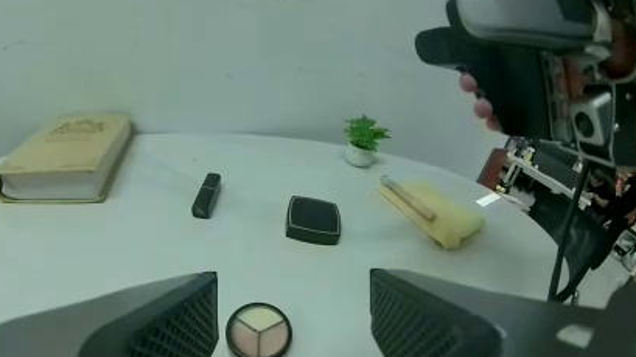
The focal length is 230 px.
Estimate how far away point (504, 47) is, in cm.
13.2
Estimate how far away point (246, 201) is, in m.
0.315
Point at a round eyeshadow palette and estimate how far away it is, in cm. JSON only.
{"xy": [258, 329], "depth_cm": 15.2}
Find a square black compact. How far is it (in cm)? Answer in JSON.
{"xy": [313, 219], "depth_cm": 27.8}
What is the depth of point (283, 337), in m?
0.151
